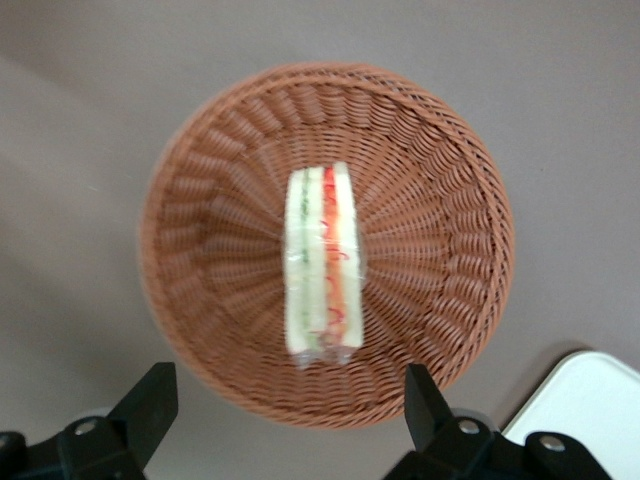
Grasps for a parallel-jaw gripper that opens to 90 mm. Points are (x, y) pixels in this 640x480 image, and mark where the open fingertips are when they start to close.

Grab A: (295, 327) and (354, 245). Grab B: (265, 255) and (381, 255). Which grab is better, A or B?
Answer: B

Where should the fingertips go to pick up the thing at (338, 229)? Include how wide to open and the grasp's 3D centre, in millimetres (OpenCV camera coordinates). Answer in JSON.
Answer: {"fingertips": [[271, 260], [374, 253]], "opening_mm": 70, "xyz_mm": [0, 8, 263]}

